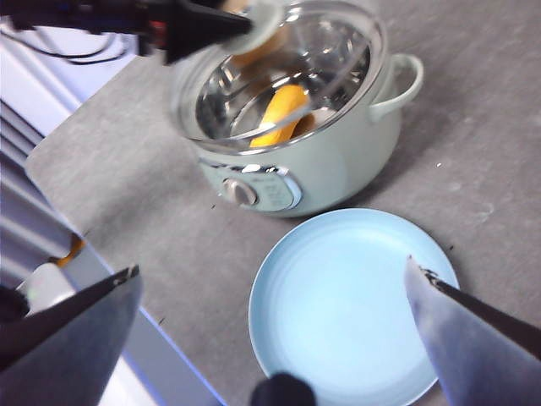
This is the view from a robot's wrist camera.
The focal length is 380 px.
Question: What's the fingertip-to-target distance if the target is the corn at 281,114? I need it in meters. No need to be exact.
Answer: The corn at 281,114 lies roughly 0.35 meters from the fingertips.

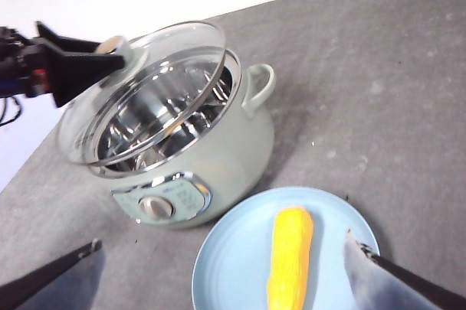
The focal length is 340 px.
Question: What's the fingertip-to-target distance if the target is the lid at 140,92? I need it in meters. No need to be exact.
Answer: The lid at 140,92 lies roughly 0.43 meters from the fingertips.

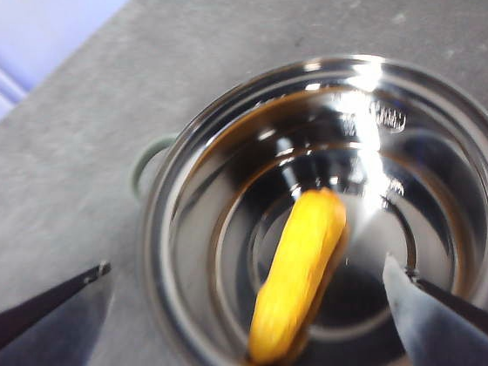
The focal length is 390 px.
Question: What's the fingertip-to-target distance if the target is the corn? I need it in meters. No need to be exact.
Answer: The corn lies roughly 0.15 meters from the fingertips.

